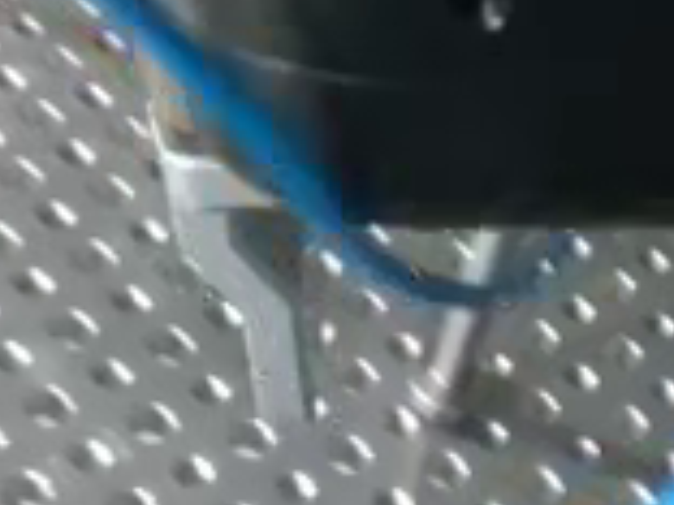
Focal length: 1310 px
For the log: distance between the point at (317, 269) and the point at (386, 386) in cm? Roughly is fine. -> It comes to 3cm.
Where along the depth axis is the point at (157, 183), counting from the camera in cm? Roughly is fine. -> 31cm, roughly.
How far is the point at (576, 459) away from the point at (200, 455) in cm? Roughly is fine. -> It comes to 8cm.
